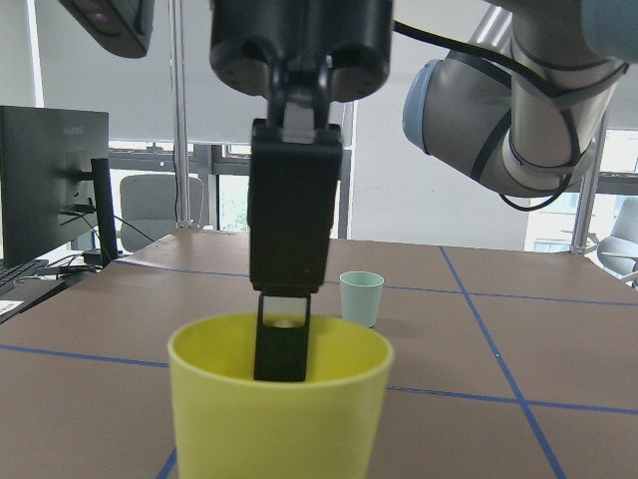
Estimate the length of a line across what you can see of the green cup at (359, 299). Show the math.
Real size ≈ 6.6 cm
Opposite edges: (341, 299), (380, 299)
Apparent size = 380 - 341 = 39 px
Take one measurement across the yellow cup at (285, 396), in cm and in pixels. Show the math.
Real size ≈ 6.6 cm
Opposite edges: (172, 396), (383, 396)
Apparent size = 383 - 172 = 211 px
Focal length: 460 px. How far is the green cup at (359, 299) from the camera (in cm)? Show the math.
Depth = focal length * real size / apparent size = 460 * 6.6 / 39 = 77.8 cm
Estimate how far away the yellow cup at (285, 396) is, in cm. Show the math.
Depth = focal length * real size / apparent size = 460 * 6.6 / 211 = 14.4 cm
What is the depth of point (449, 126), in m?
0.485
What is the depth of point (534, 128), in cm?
38.1
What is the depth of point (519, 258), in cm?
125.9
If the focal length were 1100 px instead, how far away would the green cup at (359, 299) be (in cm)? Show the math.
Depth = focal length * real size / apparent size = 1100 * 6.6 / 39 = 186.2 cm
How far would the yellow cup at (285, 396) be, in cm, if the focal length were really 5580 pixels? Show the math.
Depth = focal length * real size / apparent size = 5580 * 6.6 / 211 = 174.5 cm
